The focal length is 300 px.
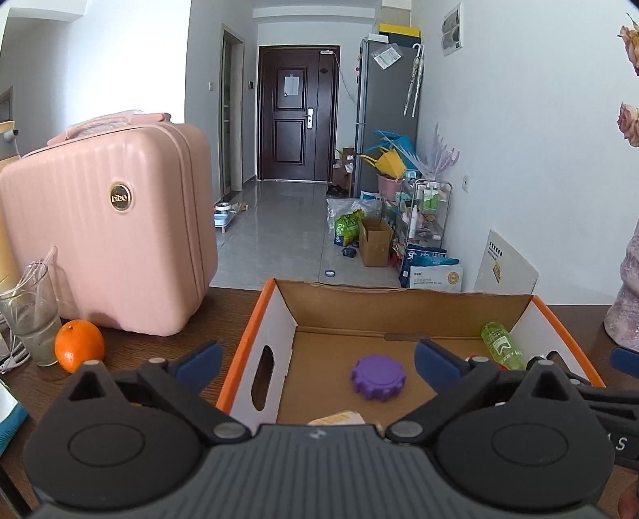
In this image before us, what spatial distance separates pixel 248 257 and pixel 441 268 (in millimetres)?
1391

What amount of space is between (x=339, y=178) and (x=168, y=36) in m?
2.773

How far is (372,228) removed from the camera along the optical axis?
2.275m

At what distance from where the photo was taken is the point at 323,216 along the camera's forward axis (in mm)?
3108

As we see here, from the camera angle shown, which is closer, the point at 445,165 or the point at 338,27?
the point at 445,165

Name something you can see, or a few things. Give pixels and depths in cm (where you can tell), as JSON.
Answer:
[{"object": "orange-rimmed cardboard box", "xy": [256, 322], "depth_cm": 25.6}, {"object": "glass", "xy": [29, 318]}, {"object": "pink suitcase", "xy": [114, 225], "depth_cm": 24.2}, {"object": "purple gear-shaped cap", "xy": [378, 383], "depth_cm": 26.3}]

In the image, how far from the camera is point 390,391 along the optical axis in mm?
261

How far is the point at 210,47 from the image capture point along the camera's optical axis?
227.0cm

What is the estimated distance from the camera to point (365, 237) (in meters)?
2.140

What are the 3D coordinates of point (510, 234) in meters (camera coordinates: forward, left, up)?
(1.083, -0.795, 0.110)

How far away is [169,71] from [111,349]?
253.7 centimetres

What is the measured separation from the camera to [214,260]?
1.272 ft

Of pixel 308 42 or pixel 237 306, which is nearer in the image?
pixel 237 306

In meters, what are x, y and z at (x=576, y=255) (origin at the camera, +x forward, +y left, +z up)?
(0.672, -0.779, 0.020)

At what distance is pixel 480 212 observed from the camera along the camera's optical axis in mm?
1364

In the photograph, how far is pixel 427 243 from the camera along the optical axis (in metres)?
1.855

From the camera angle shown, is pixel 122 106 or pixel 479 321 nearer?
pixel 479 321

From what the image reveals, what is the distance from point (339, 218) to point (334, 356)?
2.310 m
